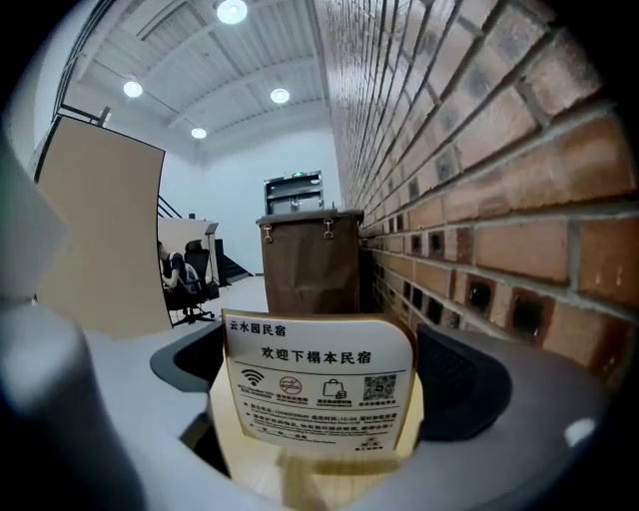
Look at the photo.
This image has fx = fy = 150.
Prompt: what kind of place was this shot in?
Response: indoors, a high-ceilinged room like an office or workshop

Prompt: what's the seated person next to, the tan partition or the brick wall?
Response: The seated person is next to the tan partition.

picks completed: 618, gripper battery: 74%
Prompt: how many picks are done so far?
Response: 618 picks

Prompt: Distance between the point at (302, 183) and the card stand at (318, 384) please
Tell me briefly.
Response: About 472 centimeters.

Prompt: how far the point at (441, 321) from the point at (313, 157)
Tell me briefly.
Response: My estimate is 491 centimeters.

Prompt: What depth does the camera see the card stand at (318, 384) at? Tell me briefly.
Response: 7 centimeters or so.

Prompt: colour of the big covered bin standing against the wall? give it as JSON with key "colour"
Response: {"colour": "brown"}

